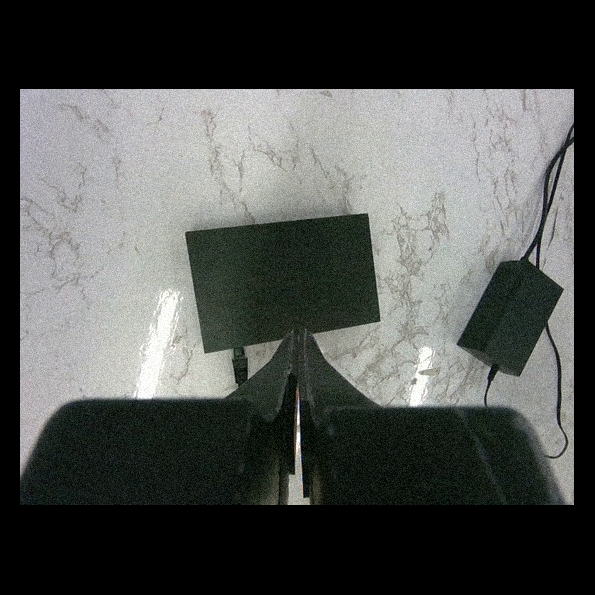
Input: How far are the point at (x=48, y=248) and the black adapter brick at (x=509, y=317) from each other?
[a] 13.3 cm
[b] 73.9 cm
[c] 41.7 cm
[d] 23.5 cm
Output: c
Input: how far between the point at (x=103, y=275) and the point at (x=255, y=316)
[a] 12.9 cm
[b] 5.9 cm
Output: a
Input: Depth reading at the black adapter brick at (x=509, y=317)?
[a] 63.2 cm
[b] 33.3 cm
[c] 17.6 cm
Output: b
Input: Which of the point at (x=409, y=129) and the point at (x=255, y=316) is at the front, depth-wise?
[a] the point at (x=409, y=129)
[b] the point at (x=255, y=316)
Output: b
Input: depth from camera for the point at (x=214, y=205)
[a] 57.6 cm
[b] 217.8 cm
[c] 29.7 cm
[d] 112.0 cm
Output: c
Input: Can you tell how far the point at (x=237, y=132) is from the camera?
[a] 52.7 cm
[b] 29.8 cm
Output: b
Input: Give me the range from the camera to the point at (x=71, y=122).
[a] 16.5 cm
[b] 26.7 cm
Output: b
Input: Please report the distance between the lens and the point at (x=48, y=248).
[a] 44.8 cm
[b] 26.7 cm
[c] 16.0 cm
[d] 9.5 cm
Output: b
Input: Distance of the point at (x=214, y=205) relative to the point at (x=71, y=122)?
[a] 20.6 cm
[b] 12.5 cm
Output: b
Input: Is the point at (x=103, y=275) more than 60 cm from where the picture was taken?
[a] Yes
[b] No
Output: b
